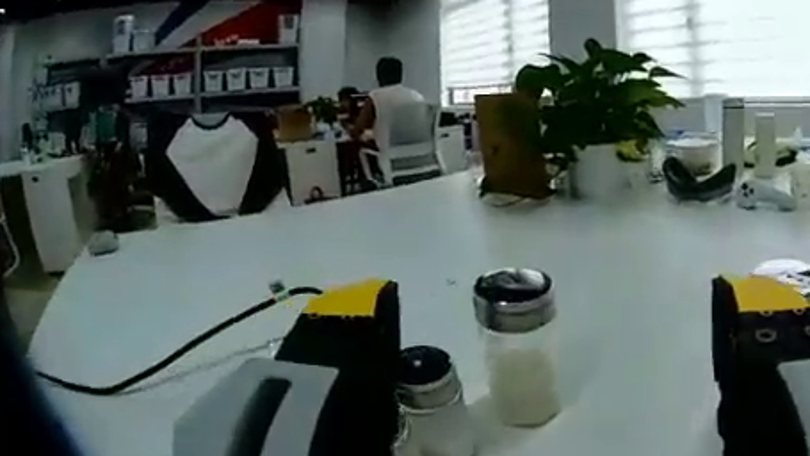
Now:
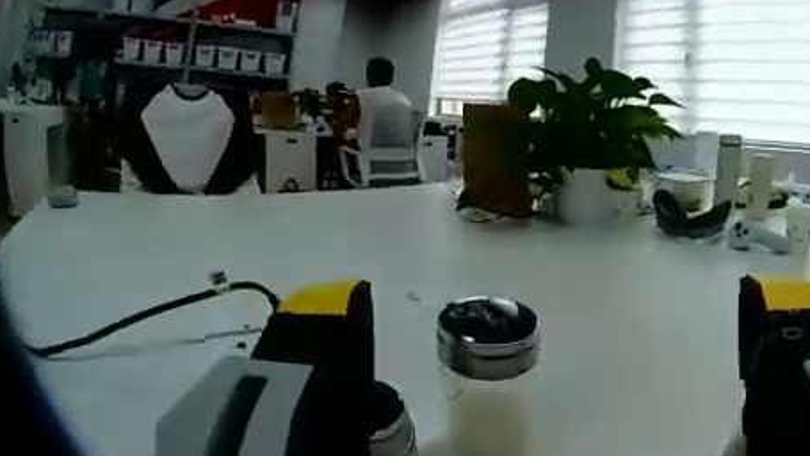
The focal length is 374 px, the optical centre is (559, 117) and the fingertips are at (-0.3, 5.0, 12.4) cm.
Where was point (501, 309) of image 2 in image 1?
[526, 277]
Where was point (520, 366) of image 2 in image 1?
[541, 319]
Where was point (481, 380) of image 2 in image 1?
[511, 333]
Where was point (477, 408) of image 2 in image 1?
[510, 364]
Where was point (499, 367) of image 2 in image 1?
[524, 322]
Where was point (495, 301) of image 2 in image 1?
[522, 272]
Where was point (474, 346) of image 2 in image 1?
[504, 307]
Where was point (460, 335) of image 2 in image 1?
[493, 300]
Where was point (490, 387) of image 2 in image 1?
[519, 344]
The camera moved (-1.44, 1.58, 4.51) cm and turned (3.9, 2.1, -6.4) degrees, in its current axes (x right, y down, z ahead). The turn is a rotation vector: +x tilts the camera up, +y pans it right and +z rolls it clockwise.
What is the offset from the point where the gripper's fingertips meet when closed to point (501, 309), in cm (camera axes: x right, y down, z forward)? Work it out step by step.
Same point in image 1: (526, 277)
Lens distortion: too large to triangulate
Estimated depth: about 18.0 cm
Right of the camera: about -3.1 cm
Down from the camera: about 10.3 cm
From the fingertips = (right, down, depth) - fingertips = (-3.1, 10.3, 18.0) - (-0.3, 5.0, 12.4) = (-2.8, 5.3, 5.6) cm
Is that point where the fingertips would close? no
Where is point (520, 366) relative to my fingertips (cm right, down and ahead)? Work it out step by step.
Same point in image 1: (541, 319)
Lens distortion: noticeable, but triangulation still works here
Without the rotation = (541, 319) rotated by (-3.9, -2.1, 6.4) degrees = (501, 350)
Shift in x = 501 - 520 = -19 px
Pixels from centre = 501 - 559 = -58 px
Depth = (focal length * move right - pixels from centre * move ahead) / shift = (374 * (-1.44) - (-58) * 4.51) / (-19) = (-538.56 - (-261.58)) / (-19) = -276.98 / (-19) = 14.6 cm
Right of the camera: about -1.8 cm
Down from the camera: about 11.6 cm
From the fingertips = (right, down, depth) - fingertips = (-1.8, 11.6, 14.6) - (-0.3, 5.0, 12.4) = (-1.5, 6.6, 2.2) cm
Is that point where the fingertips would close? no
